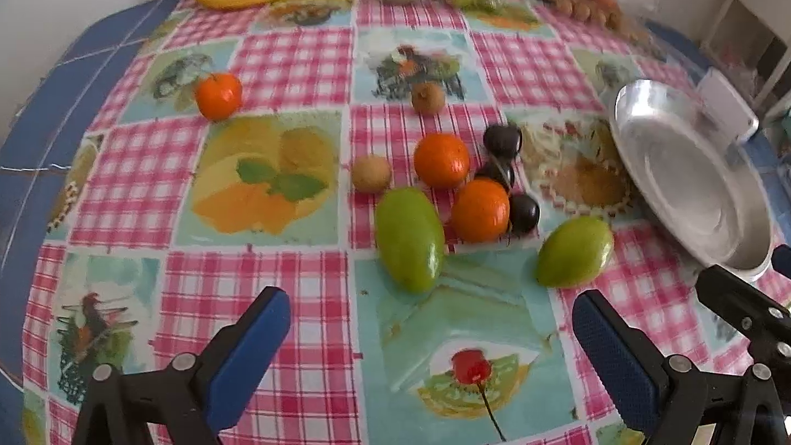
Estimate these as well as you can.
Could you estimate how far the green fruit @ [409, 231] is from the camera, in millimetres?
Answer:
About 166 mm
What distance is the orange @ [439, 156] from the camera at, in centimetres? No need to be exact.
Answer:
About 20 cm
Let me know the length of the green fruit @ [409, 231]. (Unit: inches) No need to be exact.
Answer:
About 2 in
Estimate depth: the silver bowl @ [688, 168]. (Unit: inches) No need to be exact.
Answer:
About 11 in
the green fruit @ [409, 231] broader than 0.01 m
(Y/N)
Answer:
Y
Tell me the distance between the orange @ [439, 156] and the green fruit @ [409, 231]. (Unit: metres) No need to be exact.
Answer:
About 0.06 m
